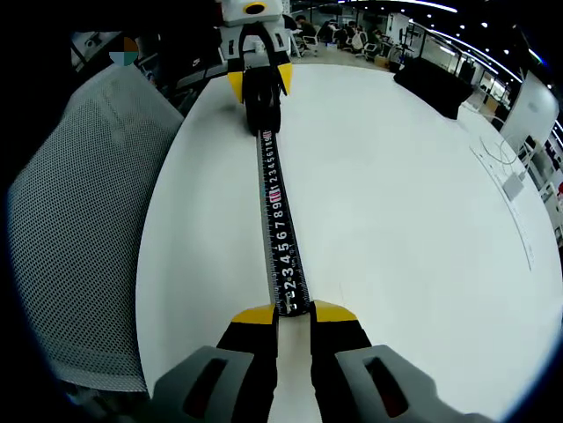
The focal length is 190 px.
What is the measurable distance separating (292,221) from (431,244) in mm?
143

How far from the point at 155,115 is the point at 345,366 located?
397mm

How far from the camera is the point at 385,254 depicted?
0.146 meters

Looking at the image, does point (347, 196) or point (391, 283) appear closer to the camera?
point (391, 283)

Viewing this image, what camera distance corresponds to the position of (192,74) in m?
0.723

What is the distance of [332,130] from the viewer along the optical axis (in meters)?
0.235

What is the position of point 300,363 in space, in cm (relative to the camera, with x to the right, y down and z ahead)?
(0.9, 10.7, 10.5)

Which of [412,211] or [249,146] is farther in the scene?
[249,146]

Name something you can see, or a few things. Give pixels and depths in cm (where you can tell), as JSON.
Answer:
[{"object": "black case", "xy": [262, 107], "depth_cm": 19.8}, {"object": "grey mesh chair", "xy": [80, 239]}, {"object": "blade", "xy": [274, 212], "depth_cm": 16.0}, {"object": "white table", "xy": [396, 221], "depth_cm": 16.2}]

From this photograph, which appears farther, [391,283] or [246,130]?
[246,130]

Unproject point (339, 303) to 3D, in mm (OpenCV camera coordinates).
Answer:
(39, 67, 129)

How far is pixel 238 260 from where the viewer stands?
0.491ft

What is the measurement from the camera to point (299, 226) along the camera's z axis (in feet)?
0.535

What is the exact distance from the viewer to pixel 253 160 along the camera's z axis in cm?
20.8

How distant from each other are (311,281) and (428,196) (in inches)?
6.72

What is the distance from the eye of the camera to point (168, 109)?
0.871 ft

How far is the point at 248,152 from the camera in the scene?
21.7cm

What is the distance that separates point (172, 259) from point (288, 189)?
13.4 cm
